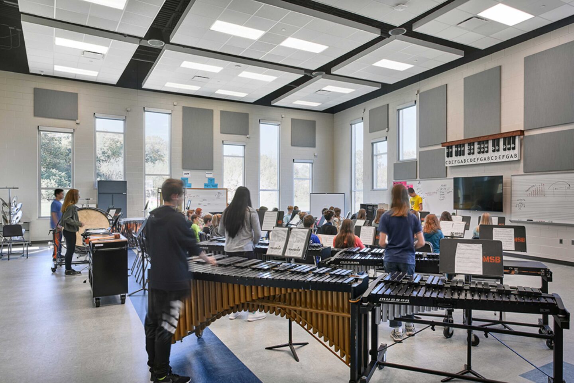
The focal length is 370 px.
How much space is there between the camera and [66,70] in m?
10.8

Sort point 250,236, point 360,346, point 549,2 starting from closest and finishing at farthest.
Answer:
point 360,346 → point 250,236 → point 549,2

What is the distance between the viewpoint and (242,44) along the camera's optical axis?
8.68 m

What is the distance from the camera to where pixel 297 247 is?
3.61 m

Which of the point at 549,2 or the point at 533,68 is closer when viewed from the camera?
the point at 549,2

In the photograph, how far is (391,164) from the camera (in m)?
12.9

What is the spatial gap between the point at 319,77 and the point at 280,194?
5315mm

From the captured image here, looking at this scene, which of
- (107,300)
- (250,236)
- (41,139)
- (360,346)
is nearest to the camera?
(360,346)

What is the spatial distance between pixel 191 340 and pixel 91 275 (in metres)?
2.62

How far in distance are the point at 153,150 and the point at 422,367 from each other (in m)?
11.6

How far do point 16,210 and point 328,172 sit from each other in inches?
430

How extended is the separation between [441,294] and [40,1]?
7971 millimetres

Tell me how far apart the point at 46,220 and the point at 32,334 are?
28.6 feet

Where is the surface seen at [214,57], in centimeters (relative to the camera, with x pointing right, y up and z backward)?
(-183, 338, -945)

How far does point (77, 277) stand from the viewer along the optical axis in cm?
697

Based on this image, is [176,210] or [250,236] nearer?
[176,210]

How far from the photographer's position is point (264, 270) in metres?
3.30

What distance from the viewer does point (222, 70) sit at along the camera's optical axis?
34.5 ft

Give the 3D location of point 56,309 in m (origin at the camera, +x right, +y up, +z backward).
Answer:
(-3.11, -1.59, -5.05)

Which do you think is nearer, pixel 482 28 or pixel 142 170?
pixel 482 28

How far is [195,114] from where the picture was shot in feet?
44.1

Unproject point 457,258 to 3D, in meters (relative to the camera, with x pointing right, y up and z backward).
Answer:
(1.48, -0.58, -3.25)

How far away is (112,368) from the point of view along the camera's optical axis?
3314 millimetres
